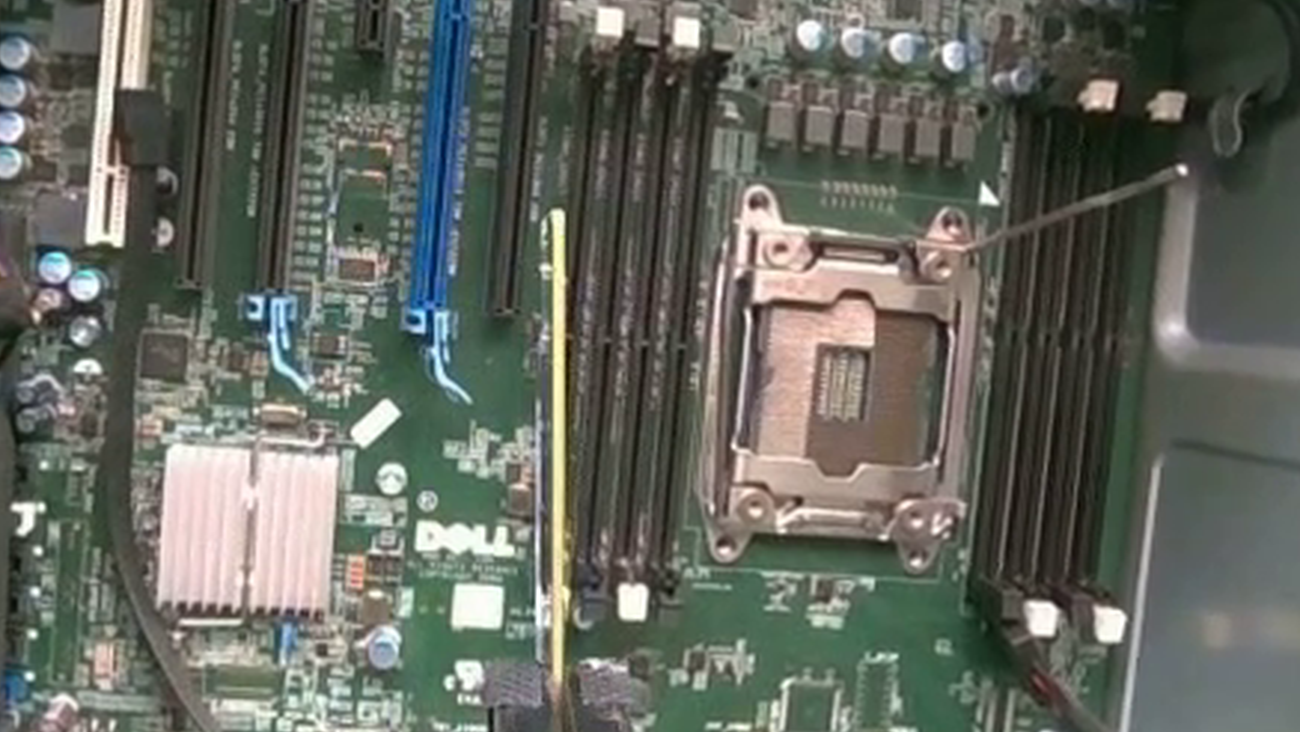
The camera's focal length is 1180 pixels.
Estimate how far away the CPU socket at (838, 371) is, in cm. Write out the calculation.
Real span: about 8.2 cm
Edges: (828, 535), (848, 235)
Span in the image = sqrt((848 - 828)^2 + (535 - 235)^2) = 301 px
Distance = focal length * real span / span in the image = 1180 * 8.2 / 301 = 32.1 cm
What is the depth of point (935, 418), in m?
0.325
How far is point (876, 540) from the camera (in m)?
0.327
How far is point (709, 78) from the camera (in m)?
0.310
